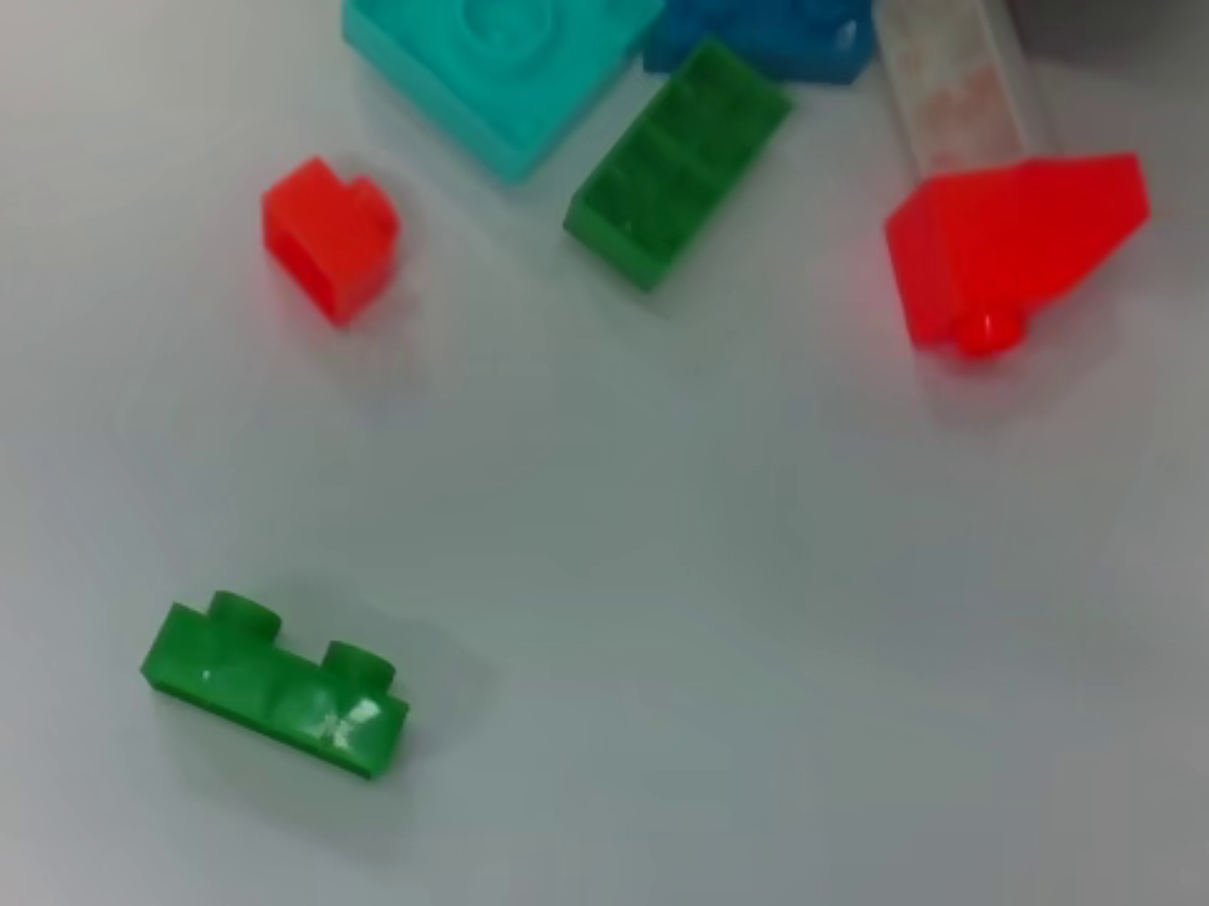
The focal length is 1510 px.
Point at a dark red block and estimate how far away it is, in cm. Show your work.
Position in the image: (329, 226)
Edges: (287, 178), (383, 286)
Span in the image = sqrt((383 - 287)^2 + (286 - 178)^2) = 144 px
True span: about 1.9 cm
Depth = focal length * true span / span in the image = 1510 * 1.9 / 144 = 19.9 cm
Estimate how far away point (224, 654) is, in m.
0.184
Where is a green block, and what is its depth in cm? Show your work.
Position in the image: (697, 136)
Edges: (603, 256), (749, 69)
Span in the image = sqrt((749 - 603)^2 + (256 - 69)^2) = 237 px
True span: about 3.4 cm
Depth = focal length * true span / span in the image = 1510 * 3.4 / 237 = 21.7 cm
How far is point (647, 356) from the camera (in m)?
0.213
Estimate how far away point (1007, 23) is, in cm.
22.3
